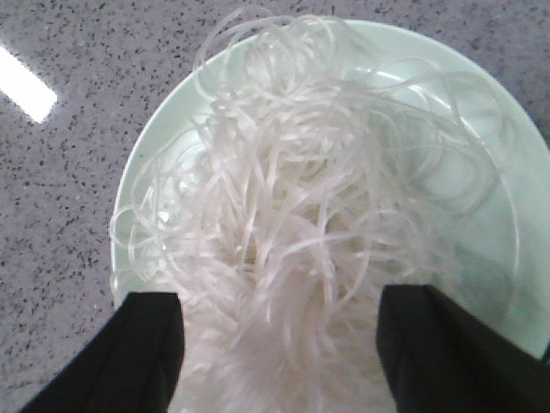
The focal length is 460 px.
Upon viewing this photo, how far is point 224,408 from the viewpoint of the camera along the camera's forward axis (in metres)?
0.145

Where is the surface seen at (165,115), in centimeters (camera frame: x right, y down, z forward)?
(-4.9, -4.1, 20.6)

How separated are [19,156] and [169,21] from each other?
0.105 m

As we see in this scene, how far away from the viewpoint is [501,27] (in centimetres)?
19.4

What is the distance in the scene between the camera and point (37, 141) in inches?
9.39

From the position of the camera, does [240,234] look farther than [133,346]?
Yes

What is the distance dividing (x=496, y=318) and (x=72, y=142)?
0.693 ft

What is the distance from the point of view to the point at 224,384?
0.144 meters

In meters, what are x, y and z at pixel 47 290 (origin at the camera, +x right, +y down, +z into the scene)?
(-0.114, 0.042, 0.230)

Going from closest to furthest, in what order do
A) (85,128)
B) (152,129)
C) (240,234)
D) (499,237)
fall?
(240,234), (499,237), (152,129), (85,128)

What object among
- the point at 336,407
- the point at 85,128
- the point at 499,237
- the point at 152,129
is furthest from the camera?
the point at 85,128

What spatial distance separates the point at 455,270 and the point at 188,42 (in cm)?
16.1

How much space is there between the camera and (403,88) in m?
0.192

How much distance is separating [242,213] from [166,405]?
7.9 centimetres

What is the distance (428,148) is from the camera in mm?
194

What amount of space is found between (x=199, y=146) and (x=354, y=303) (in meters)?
0.103

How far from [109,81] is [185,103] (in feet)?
0.182

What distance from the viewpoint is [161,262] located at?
183mm

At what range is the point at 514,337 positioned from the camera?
6.97 inches

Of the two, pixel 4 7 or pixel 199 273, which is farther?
pixel 4 7

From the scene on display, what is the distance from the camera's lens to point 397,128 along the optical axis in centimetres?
19.3

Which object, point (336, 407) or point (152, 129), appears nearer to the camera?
point (336, 407)

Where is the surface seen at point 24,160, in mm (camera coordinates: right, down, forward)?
(-130, -24, 239)
